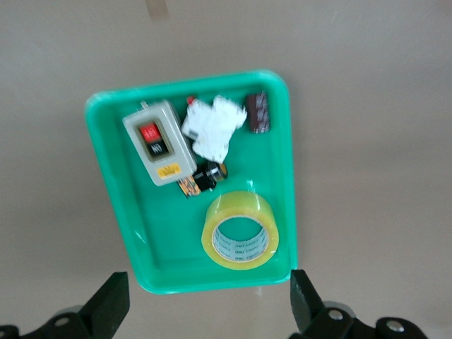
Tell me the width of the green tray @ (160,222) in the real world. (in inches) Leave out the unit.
10.4
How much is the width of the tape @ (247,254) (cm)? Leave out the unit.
10.4
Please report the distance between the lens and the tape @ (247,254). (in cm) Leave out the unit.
42.0
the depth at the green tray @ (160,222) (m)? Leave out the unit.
0.440
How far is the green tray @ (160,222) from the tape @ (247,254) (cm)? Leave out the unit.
14.7
